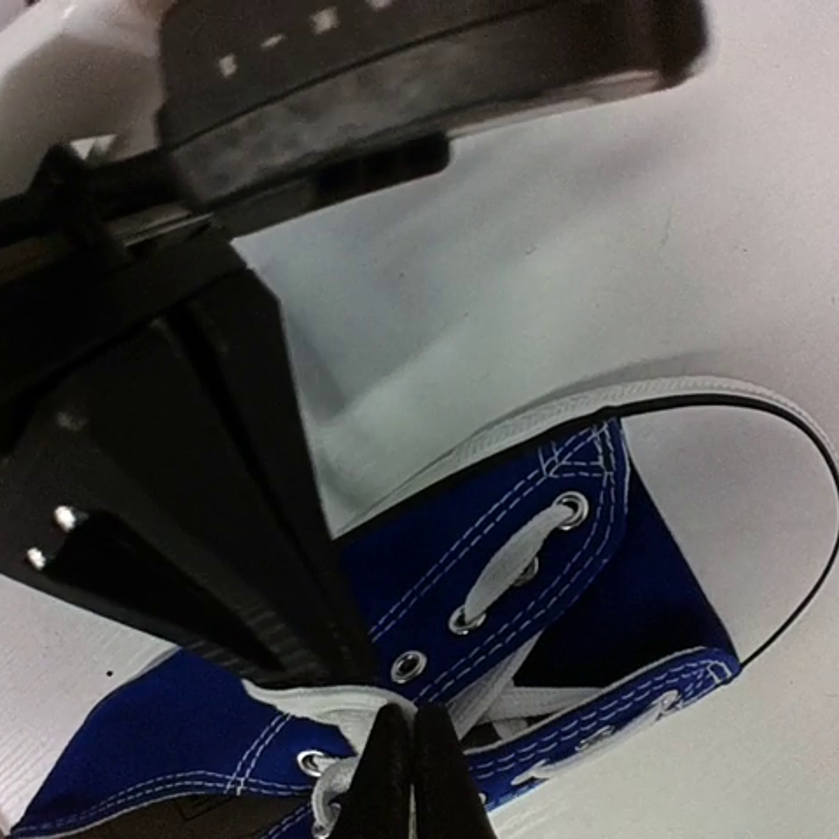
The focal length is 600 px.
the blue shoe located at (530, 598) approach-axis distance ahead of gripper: 3.8 centimeters
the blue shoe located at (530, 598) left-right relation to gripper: right
